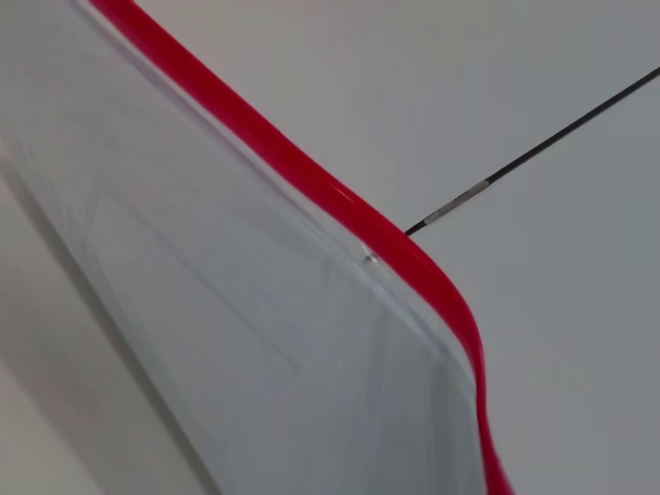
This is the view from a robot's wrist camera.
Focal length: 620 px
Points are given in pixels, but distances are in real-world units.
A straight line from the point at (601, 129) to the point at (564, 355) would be 0.136 metres long.
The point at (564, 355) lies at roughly 0.379 metres from the camera.
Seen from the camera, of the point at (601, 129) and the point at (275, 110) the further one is the point at (275, 110).
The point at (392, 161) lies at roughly 0.382 metres from the camera.
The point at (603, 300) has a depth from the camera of 0.359 metres.
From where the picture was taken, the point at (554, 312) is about 0.373 metres away.
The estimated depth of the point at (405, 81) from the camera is 0.362 metres.
